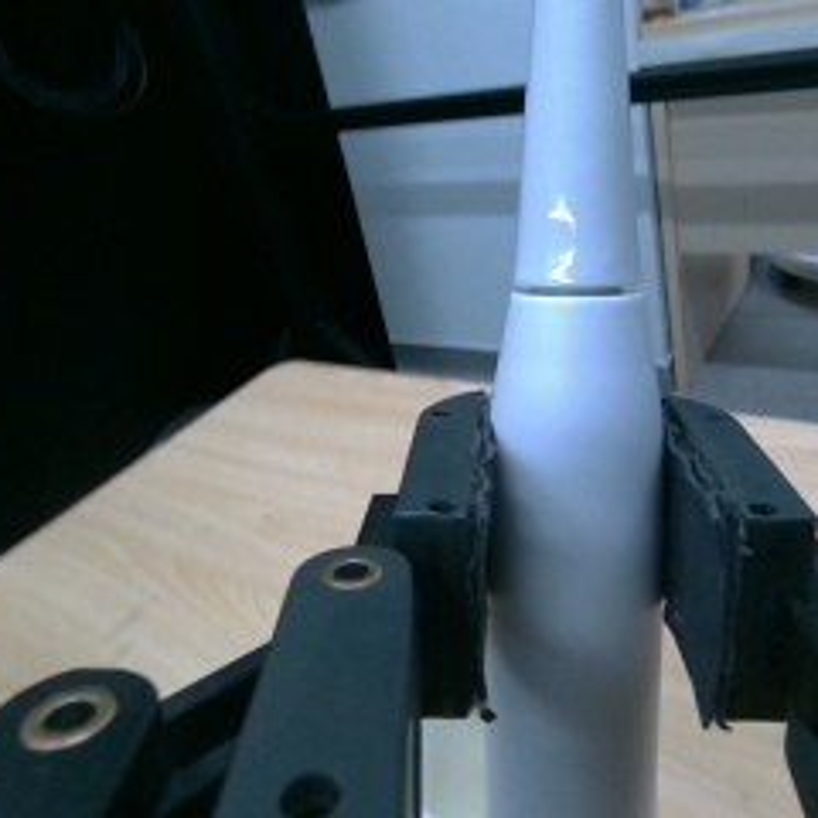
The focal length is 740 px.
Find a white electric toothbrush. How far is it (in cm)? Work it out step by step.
Pixel: (574, 656)
Edges: (492, 409), (659, 409)
Size in the image = 659 - 492 = 167 px
Real size: about 2.1 cm
Depth = focal length * real size / size in the image = 740 * 2.1 / 167 = 9.3 cm
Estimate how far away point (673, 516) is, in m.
0.092
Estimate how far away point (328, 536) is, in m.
0.453
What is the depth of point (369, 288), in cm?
170.6
